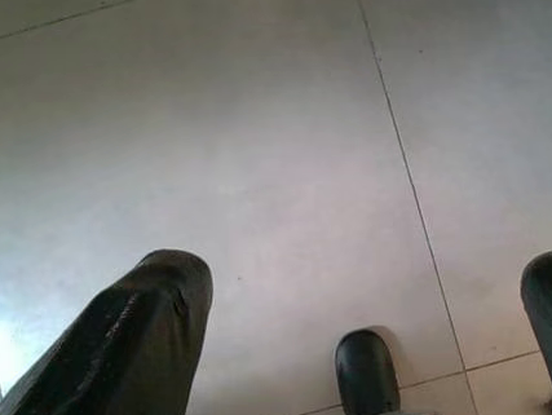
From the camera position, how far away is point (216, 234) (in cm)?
68.9

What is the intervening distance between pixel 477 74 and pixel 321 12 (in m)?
0.218

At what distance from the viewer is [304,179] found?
0.680 meters

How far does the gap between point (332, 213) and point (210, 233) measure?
0.159m

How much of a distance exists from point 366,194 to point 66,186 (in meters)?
0.390

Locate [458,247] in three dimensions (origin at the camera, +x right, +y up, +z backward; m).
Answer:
(0.229, -0.050, -0.643)

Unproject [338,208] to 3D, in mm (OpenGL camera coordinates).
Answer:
(79, -2, -669)

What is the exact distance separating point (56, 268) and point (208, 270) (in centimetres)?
66.9

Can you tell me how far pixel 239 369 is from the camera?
66.7 centimetres

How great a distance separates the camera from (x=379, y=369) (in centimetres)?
60.0

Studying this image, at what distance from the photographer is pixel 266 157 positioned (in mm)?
690

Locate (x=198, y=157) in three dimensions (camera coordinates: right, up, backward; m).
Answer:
(-0.098, 0.064, -0.704)

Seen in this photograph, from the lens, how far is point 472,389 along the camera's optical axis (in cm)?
62.1

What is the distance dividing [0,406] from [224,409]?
2.117ft

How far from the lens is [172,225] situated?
0.699 metres

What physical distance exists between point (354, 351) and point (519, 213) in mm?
269

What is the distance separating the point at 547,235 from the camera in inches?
24.78

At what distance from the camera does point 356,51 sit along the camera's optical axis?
27.17 inches
